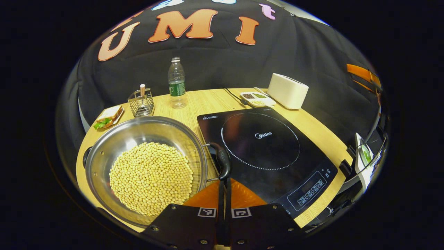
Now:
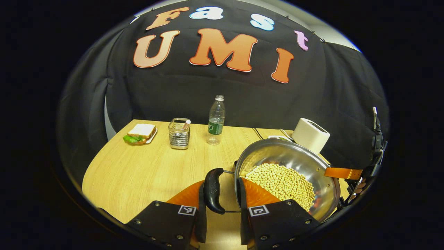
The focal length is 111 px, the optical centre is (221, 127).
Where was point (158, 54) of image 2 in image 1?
[119, 44]
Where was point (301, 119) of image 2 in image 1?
[273, 74]
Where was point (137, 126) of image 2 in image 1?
[104, 112]
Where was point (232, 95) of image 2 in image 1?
[195, 60]
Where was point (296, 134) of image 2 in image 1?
[271, 90]
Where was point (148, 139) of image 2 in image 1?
[115, 120]
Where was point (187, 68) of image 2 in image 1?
[147, 47]
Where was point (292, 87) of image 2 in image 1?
[260, 49]
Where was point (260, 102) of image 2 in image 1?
[227, 65]
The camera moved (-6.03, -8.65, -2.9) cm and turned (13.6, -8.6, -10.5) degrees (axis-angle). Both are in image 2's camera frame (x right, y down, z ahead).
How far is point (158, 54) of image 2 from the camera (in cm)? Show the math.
Match in image 1: (119, 44)
Lens distortion: too large to triangulate
Depth ≈ 42.7 cm
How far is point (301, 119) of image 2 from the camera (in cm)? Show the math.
Match in image 1: (273, 74)
Lens distortion: too large to triangulate
Depth ≈ 51.7 cm
